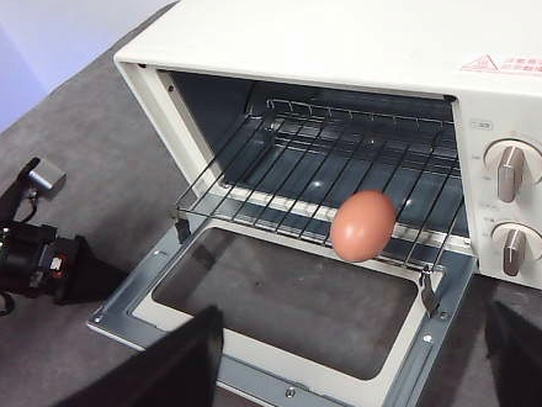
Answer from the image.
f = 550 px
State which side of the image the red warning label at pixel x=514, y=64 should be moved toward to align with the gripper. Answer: left
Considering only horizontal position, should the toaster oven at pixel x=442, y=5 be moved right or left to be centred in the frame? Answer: left
